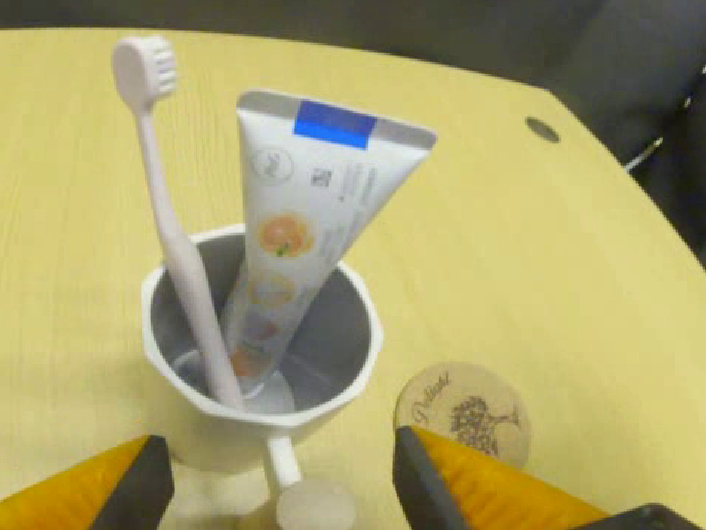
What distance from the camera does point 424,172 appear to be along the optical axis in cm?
42.8

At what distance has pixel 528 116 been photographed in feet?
2.09

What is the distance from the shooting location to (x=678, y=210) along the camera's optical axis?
749 mm

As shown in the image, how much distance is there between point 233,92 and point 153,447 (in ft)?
1.28

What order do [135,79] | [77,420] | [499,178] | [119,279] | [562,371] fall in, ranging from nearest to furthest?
[135,79] → [77,420] → [119,279] → [562,371] → [499,178]

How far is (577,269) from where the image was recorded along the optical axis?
1.364ft

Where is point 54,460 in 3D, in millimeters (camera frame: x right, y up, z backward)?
(-130, -105, -167)

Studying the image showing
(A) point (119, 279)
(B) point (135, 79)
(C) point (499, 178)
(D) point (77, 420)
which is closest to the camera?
(B) point (135, 79)

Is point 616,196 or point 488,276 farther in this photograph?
point 616,196

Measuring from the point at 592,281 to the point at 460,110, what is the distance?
0.950ft

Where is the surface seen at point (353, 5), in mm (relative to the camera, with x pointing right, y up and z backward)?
(13, 381, -534)

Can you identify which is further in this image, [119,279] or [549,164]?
[549,164]

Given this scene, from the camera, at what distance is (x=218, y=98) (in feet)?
1.33

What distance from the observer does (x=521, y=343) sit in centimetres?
32.1

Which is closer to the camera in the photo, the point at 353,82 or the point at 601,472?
the point at 601,472

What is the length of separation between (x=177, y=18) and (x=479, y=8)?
16.54 inches

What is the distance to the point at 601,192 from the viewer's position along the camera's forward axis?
560 mm

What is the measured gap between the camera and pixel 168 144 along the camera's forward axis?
339 mm

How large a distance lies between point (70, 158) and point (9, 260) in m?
0.11

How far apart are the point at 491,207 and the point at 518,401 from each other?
0.22 meters

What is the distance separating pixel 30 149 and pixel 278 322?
27.0 centimetres

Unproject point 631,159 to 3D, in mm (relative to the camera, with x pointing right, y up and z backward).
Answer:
(630, 247, -906)

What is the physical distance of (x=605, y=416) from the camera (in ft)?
1.00
